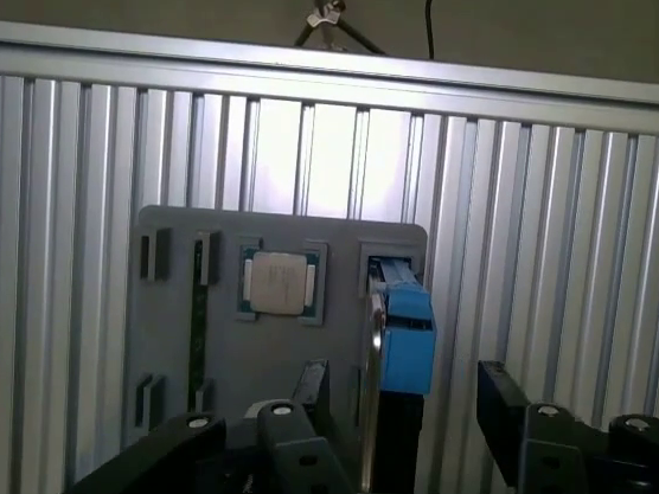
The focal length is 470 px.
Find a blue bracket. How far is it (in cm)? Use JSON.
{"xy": [409, 325], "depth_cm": 19.0}
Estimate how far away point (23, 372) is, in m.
0.347
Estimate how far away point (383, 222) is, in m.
0.338
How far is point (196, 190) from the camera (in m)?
0.336
